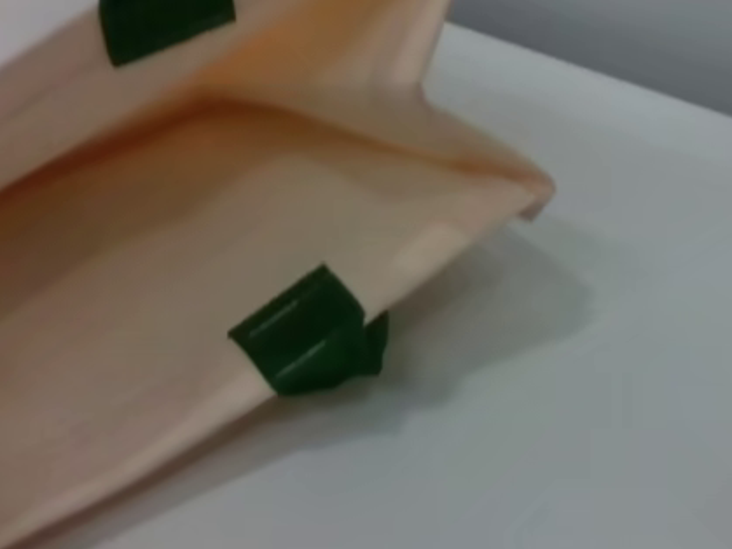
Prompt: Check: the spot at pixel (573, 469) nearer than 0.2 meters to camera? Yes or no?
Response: no

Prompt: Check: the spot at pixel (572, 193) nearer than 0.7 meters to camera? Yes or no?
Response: yes

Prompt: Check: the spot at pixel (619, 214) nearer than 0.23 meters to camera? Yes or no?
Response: no

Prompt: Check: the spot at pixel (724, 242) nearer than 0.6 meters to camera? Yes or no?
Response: yes

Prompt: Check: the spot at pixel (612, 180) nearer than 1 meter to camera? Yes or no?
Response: yes

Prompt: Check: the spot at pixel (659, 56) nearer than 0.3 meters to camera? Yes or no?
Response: no

